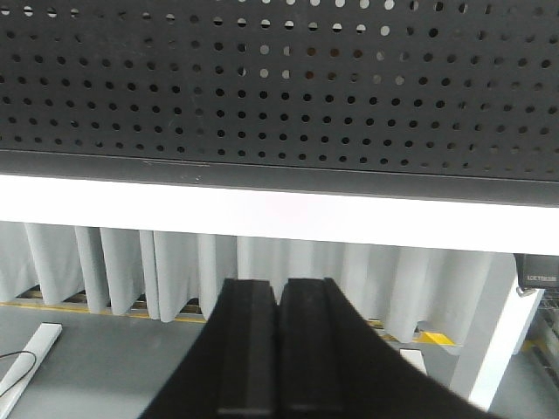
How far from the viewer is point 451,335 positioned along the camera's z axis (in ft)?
4.498

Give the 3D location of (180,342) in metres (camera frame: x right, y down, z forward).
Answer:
(-0.294, 0.443, 1.297)

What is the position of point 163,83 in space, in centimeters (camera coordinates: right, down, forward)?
(-8.3, -8.1, 31.4)

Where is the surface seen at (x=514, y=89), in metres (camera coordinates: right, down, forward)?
(0.166, -0.075, 0.306)

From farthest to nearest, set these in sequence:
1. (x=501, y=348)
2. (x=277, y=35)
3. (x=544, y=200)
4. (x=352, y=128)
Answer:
(x=501, y=348) → (x=544, y=200) → (x=352, y=128) → (x=277, y=35)

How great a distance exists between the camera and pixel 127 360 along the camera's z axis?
4.039 ft

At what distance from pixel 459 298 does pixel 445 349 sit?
0.557 ft

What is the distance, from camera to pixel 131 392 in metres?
1.146

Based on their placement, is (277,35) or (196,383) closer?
(196,383)

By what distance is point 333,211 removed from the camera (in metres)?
0.349

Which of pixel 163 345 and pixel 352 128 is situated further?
pixel 163 345

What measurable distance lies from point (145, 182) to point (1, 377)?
1.117 meters

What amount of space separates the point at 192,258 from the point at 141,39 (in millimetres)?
1053

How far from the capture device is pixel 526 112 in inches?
12.37

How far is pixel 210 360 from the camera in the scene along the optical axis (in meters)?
0.080

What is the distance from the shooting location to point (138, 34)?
29.9cm

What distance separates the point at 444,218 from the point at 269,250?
92.5cm

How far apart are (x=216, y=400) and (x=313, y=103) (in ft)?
0.886

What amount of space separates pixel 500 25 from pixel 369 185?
142 mm

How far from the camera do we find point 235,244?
1.265 metres

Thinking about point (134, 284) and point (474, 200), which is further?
point (134, 284)

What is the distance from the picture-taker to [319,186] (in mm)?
353

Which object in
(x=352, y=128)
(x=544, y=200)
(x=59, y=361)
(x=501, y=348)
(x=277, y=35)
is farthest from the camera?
(x=59, y=361)
